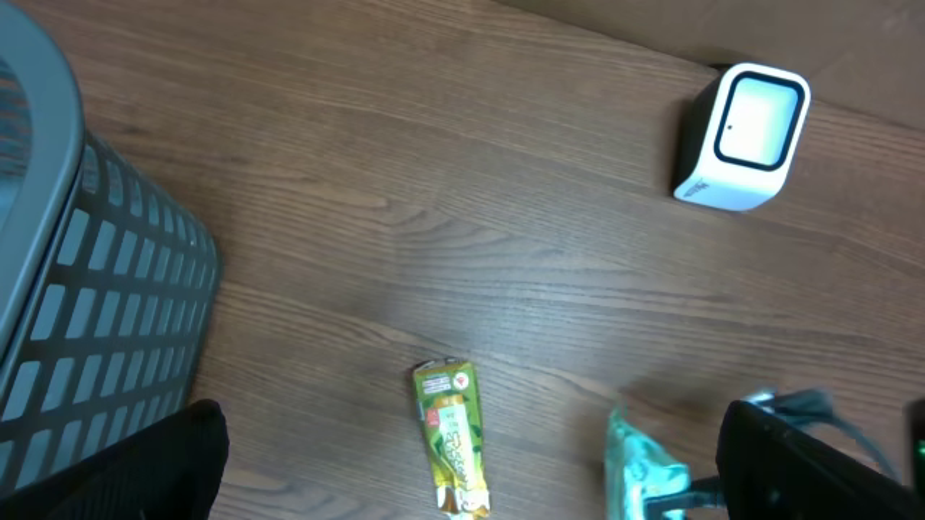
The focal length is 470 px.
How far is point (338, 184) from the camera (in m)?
0.476
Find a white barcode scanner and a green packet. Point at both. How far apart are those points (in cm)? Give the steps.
White barcode scanner: at (746, 114), depth: about 43.9 cm
Green packet: at (444, 376), depth: about 41.7 cm
Offset across the image: about 37.2 cm
Depth offset = 43.9 - 41.7 = 2.2 cm
Distance = sqrt(offset across the image^2 + depth offset^2) = sqrt(37.2^2 + 2.2^2) = 37.3 cm
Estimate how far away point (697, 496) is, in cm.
34.2
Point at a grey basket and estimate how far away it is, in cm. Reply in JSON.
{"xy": [110, 265], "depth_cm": 25.3}
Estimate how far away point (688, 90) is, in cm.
52.5
